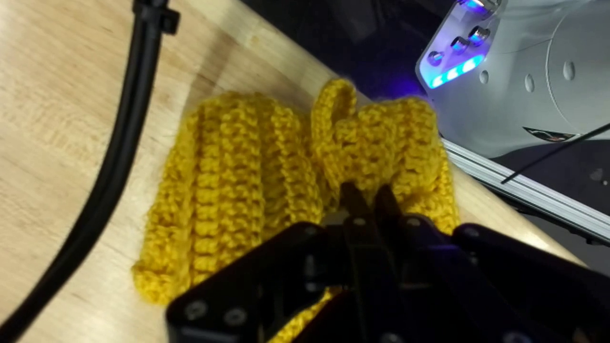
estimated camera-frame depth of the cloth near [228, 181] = 16cm.
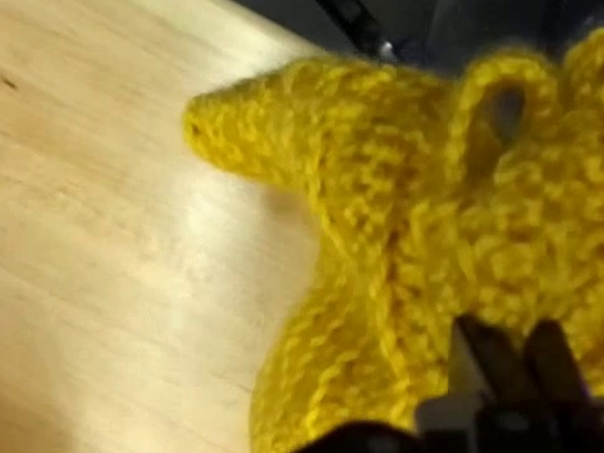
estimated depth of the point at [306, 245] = 42cm.
